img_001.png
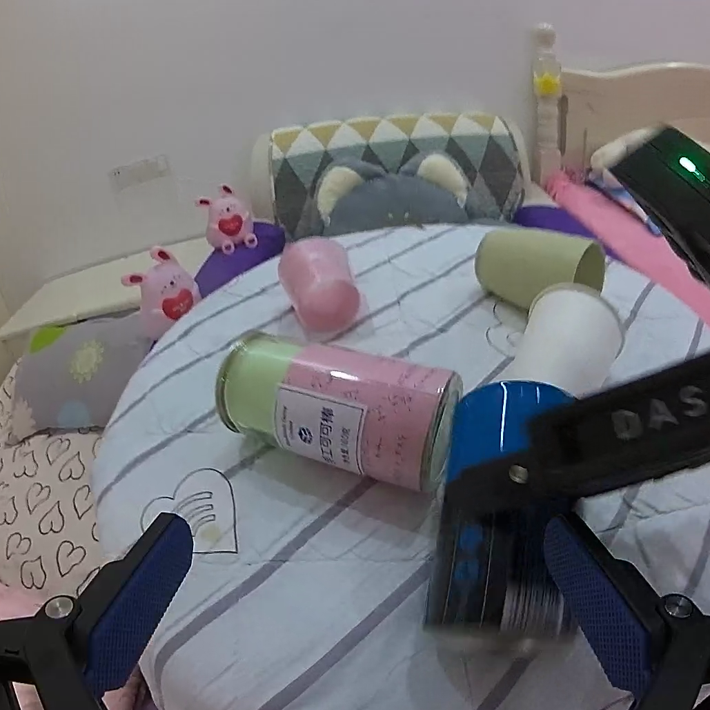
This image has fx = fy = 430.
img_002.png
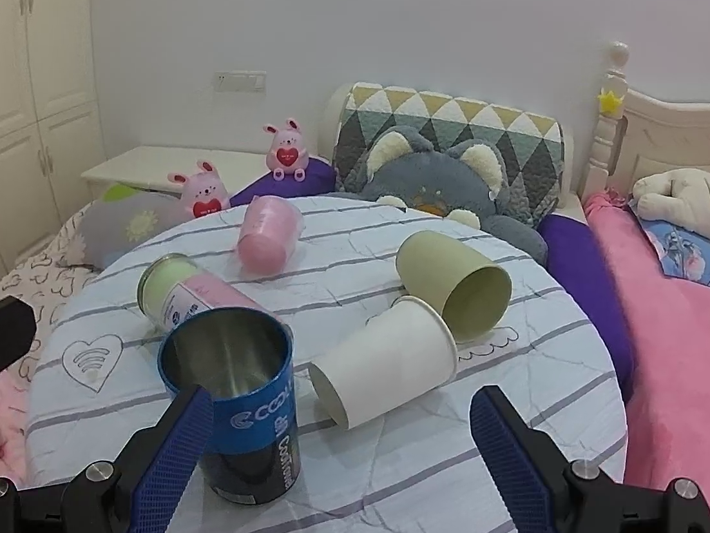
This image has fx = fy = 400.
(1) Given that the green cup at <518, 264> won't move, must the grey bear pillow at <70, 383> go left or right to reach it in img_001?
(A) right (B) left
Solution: A
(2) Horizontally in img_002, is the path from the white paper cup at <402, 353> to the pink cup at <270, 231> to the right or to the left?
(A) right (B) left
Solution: B
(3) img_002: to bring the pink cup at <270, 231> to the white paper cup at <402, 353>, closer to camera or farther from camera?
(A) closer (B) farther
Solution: A
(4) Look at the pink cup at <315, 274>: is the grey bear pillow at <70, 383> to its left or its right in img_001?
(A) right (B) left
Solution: B
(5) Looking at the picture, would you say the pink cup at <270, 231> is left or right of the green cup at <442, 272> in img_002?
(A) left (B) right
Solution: A
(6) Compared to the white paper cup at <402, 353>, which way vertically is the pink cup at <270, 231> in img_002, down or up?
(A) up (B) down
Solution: A
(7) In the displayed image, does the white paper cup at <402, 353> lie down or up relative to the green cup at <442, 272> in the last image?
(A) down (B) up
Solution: A
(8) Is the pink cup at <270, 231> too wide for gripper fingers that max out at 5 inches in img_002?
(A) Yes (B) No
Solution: B
